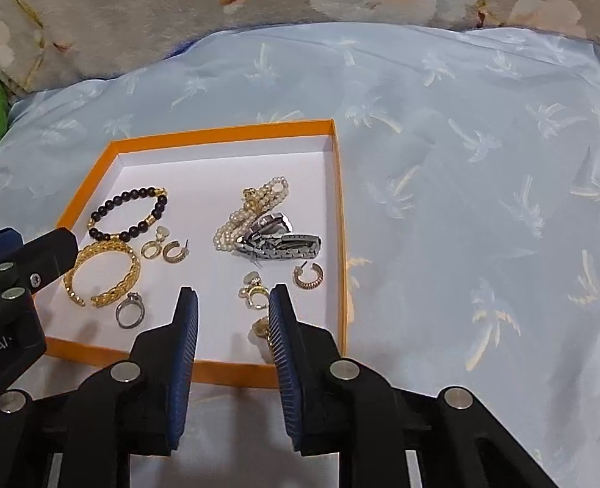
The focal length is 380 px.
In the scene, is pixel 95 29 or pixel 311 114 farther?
pixel 95 29

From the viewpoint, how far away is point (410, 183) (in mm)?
280

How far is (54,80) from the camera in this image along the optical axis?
0.446m

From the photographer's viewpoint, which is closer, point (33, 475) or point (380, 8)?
point (33, 475)

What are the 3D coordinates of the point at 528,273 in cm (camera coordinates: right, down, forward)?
(15.4, 2.3, 22.0)

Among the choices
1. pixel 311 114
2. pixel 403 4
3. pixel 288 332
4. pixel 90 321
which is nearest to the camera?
pixel 288 332

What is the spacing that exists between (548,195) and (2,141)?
2.126 feet

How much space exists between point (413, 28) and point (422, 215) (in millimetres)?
248

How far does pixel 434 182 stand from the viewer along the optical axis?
27.7 centimetres

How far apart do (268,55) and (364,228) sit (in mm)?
233

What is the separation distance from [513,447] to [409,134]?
0.287m

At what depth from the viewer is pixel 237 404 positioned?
0.606 feet

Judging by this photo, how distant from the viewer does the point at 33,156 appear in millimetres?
354

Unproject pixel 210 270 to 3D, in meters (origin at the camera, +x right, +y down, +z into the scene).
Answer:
(-0.059, 0.018, 0.247)

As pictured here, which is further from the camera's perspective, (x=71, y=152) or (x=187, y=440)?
(x=71, y=152)

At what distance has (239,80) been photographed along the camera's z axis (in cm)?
37.4

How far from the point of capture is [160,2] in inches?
14.58

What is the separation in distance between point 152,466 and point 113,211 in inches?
8.44

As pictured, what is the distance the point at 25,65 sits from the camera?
1.363 feet

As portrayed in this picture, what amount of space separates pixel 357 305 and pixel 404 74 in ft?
0.786

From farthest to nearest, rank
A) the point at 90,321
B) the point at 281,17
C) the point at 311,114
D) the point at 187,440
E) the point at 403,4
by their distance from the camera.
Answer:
the point at 281,17, the point at 403,4, the point at 311,114, the point at 90,321, the point at 187,440

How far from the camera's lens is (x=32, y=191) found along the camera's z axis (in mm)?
328

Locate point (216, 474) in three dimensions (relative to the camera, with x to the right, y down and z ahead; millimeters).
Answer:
(-35, 115, 159)
